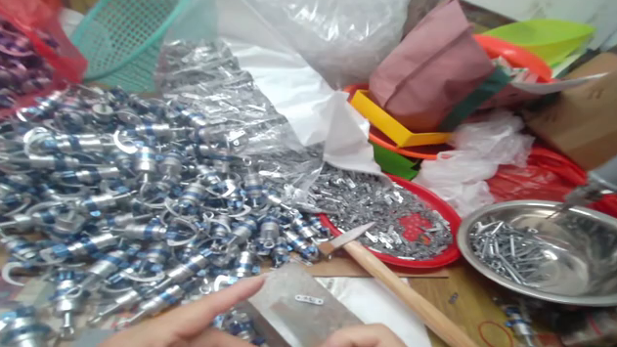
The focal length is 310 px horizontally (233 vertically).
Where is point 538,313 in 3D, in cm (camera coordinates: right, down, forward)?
(28.9, 22.9, 33.3)

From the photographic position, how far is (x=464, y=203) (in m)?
0.476

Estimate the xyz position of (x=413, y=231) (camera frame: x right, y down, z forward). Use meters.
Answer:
(0.153, 0.112, 0.426)

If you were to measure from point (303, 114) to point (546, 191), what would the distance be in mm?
394

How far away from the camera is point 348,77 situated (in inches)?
23.30

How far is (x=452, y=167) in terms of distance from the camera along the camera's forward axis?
1.592 ft

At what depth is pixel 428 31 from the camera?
1.477 feet

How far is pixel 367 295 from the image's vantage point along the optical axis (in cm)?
31.1

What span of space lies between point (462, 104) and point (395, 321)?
37.4 centimetres

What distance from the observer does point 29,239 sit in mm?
282

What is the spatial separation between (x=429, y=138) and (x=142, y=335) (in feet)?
1.704

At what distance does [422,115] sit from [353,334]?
45.4 cm

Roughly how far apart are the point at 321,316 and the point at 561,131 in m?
0.505

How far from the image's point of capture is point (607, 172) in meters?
0.258

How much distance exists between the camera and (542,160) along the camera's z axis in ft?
1.616

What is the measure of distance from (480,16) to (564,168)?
0.393m

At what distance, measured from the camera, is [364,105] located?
1.733ft

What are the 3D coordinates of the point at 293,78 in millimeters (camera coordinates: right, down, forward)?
(-17, -167, 472)
